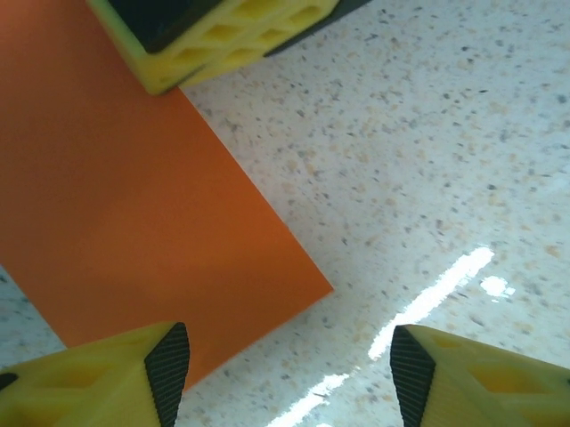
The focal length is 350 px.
**Camera distance of the point at column 427, row 50 in cm?**
The distance between the lens and the point at column 427, row 50 is 13.8 centimetres.

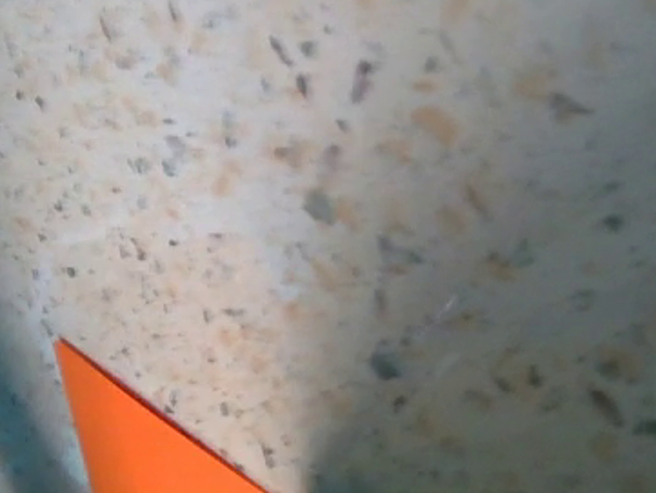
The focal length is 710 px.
**Camera distance of the point at column 377, row 228 in cm?**
The distance between the lens and the point at column 377, row 228 is 6.7 centimetres.

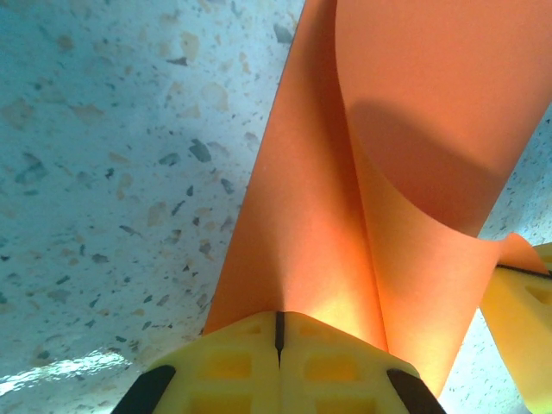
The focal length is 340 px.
**Camera distance of the point at column 118, row 379 in cm?**
The distance between the lens and the point at column 118, row 379 is 7.7 centimetres.

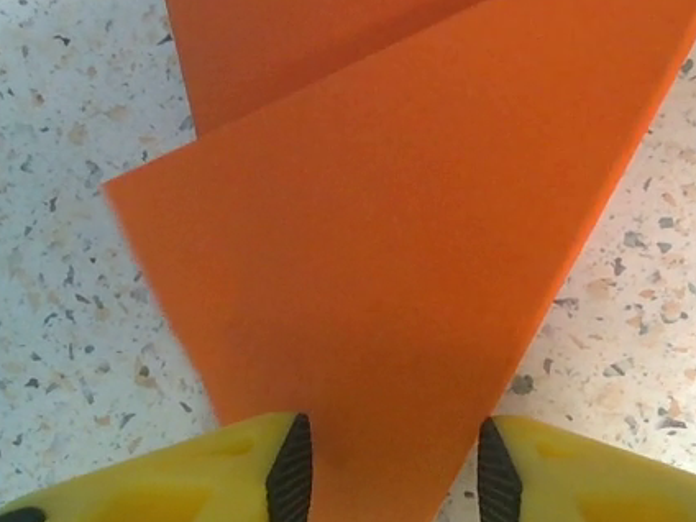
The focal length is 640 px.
**Camera distance of the point at column 278, row 411 in cm?**
The distance between the lens and the point at column 278, row 411 is 11.5 centimetres.

